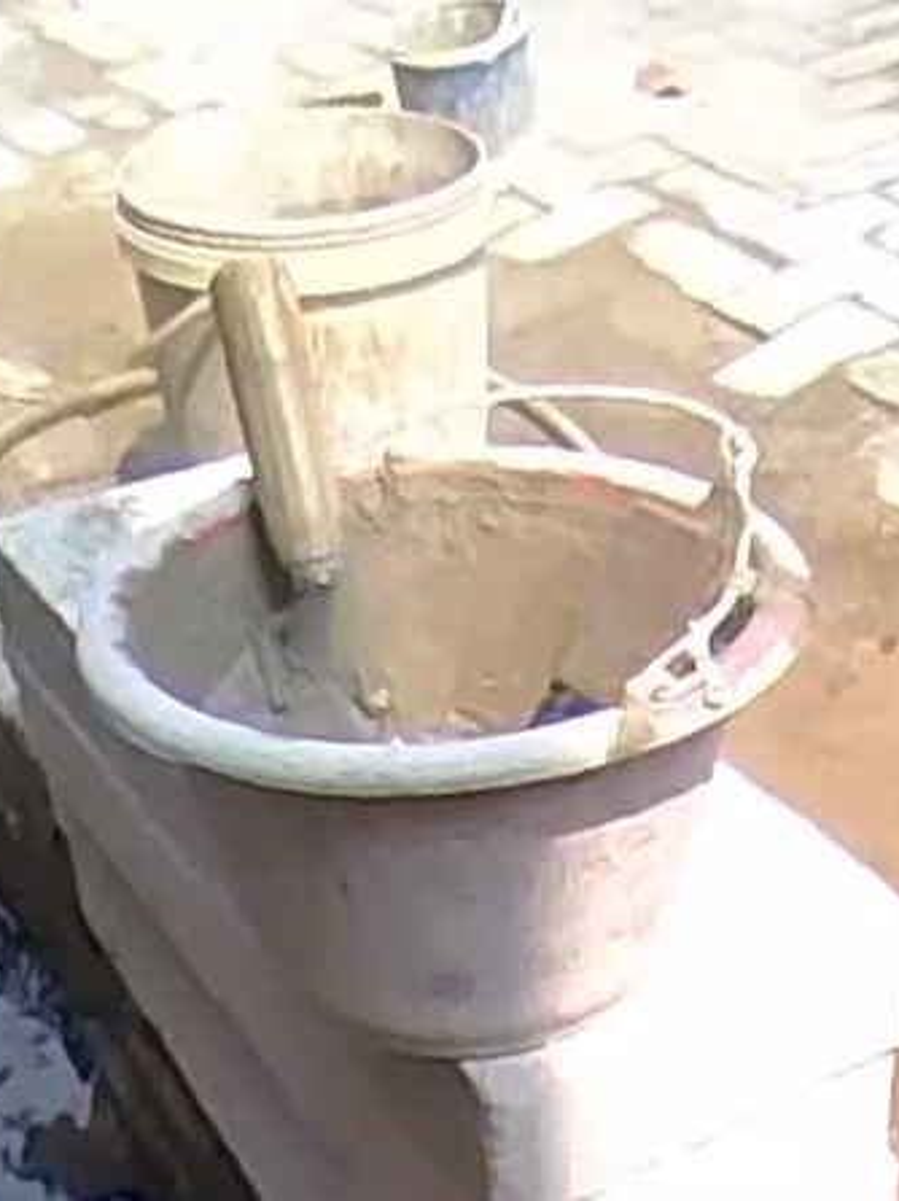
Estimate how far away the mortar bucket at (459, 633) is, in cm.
67.1
